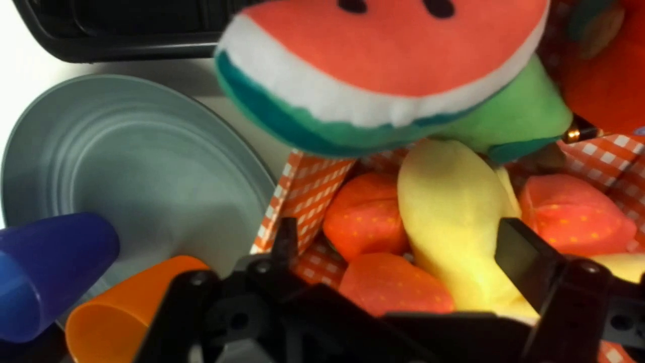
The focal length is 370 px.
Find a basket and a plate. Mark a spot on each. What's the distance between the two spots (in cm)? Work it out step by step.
Basket: at (315, 188), depth ≈ 17.7 cm
Plate: at (146, 166), depth ≈ 28.1 cm
Difference across the image ≈ 13.1 cm
Depth difference = 28.1 - 17.7 = 10.4 cm
Total distance = √(difference across the image² + depth difference²) = √(13.1² + 10.4²) = 16.7 cm
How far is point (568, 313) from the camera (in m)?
0.088
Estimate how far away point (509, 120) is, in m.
0.158
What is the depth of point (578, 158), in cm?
19.6
